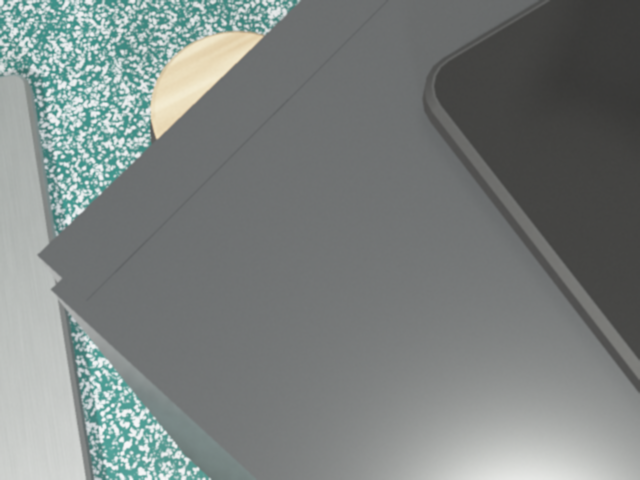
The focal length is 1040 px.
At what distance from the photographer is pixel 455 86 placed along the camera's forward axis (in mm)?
237

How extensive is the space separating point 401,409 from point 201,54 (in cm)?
23.5

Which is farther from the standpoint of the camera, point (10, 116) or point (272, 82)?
point (10, 116)

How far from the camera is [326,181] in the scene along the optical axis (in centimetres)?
23.8

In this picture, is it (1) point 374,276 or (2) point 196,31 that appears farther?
(2) point 196,31

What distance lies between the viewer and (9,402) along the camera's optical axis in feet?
1.518

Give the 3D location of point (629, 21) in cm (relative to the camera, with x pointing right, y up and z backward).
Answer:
(7.3, 5.1, -24.3)

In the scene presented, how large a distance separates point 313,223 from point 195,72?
19.7 cm

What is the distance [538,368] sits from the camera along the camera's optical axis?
0.734ft

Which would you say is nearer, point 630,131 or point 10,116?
point 630,131

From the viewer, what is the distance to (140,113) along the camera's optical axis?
0.525 m

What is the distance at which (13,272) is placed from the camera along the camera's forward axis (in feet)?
1.585

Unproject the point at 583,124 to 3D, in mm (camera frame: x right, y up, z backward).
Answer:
(59, 26, -234)

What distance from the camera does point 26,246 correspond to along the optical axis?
0.488 m

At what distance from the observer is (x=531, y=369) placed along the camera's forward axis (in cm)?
22.4

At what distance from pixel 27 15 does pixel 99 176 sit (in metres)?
0.102

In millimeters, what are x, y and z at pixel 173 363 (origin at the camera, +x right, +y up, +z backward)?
(-32, -27, -224)

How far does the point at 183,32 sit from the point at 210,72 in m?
0.135

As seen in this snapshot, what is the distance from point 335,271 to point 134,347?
1.85 inches

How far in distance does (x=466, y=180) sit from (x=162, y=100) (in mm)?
201

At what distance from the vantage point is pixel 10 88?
0.516 m
